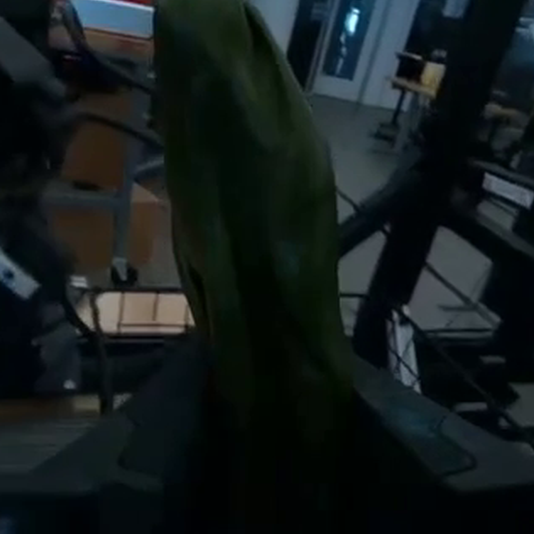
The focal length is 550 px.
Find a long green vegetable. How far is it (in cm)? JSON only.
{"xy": [249, 174], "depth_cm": 8.0}
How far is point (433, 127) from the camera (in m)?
0.469
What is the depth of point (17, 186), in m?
0.307
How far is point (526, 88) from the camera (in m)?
4.694
